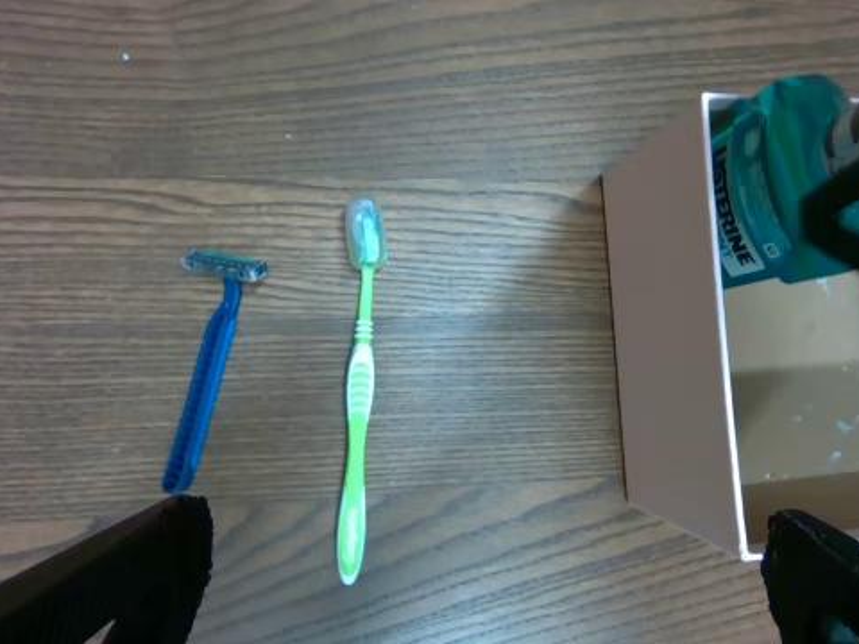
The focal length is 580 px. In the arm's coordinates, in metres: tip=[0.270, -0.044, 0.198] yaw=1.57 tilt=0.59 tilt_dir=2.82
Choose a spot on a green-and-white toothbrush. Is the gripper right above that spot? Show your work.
Green-and-white toothbrush: pixel (362, 215)
Where the gripper would land: (398, 429)
Error right in the picture: about -0.021 m
Error up in the picture: about 0.104 m
Picture right, in the arm's axes = (cos(yaw), sin(yaw)) = (cos(1.57), sin(1.57)) = (0.001, 1.000)
Picture up, in the arm's axes = (-sin(yaw), cos(yaw)) = (-1.000, 0.001)
Move = error right * picture right + error up * picture up = -0.021 * (0.001, 1.000) + 0.104 * (-1.000, 0.001) = (-0.104, -0.021) m
Target = tip + move = (0.270, -0.044) + (-0.104, -0.021) = (0.166, -0.065) m
Length of the move = sqrt((-0.104)^2 + (-0.021)^2) = 0.106 m
Lined up (within 0.02 m)? 0.106 >= 0.02, so no
